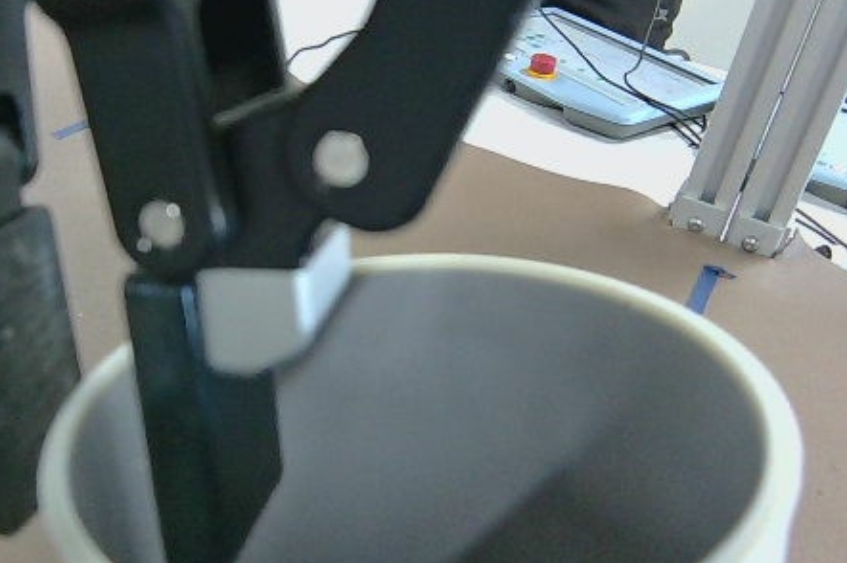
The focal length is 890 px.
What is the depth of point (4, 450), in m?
0.119
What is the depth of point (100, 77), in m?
0.092
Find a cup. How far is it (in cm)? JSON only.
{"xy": [541, 479], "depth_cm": 14.3}
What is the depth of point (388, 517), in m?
0.149
